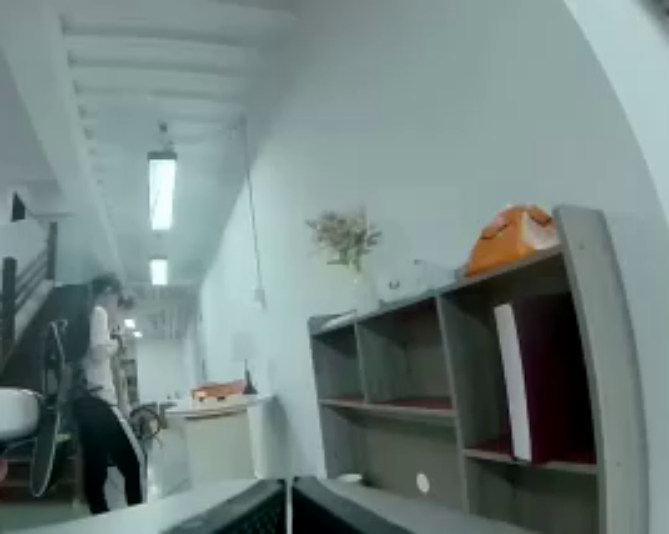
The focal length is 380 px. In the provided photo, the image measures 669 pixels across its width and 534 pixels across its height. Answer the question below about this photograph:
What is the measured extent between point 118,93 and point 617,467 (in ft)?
9.079

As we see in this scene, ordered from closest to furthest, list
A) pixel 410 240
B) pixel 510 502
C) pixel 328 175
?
pixel 510 502, pixel 410 240, pixel 328 175

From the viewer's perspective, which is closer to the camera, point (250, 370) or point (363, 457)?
point (363, 457)

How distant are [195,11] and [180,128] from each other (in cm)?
115.6

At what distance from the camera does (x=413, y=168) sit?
92.3 centimetres

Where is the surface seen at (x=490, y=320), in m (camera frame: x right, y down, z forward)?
(0.294, 0.097, 0.686)

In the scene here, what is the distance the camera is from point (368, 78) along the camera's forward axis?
3.585 feet

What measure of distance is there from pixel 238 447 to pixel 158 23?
2.157m

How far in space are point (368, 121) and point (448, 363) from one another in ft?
2.538

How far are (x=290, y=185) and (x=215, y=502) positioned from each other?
5.629ft

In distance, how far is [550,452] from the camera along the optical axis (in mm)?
436

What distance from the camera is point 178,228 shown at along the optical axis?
3723mm

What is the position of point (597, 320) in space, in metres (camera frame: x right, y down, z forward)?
(0.327, 0.061, 0.422)

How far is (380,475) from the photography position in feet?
3.417

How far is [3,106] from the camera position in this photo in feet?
6.582

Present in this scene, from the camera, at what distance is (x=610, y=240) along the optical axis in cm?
49.2

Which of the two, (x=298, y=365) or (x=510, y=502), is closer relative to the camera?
(x=510, y=502)

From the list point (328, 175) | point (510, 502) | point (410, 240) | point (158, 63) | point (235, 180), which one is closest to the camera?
point (510, 502)

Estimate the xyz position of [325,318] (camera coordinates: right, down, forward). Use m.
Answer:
(-0.027, 0.167, 1.228)

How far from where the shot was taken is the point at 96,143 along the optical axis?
8.114 ft

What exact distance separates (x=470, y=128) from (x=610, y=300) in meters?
0.446

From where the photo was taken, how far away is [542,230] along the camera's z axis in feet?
1.701
